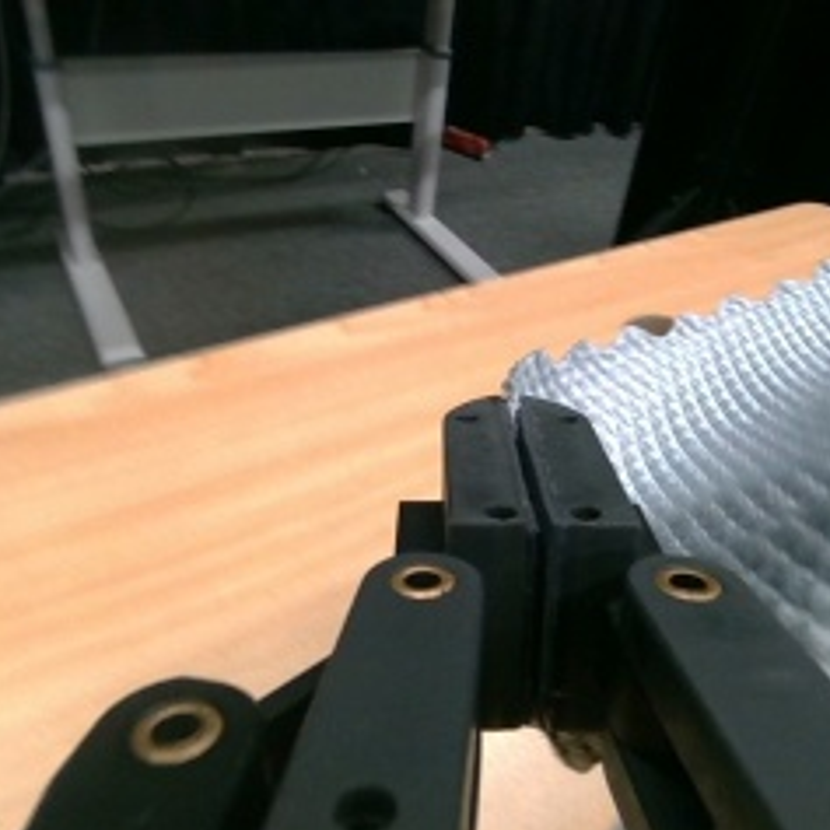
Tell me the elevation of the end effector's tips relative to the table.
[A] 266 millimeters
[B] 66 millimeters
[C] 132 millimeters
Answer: C
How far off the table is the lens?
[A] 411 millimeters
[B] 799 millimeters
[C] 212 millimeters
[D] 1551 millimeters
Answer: C
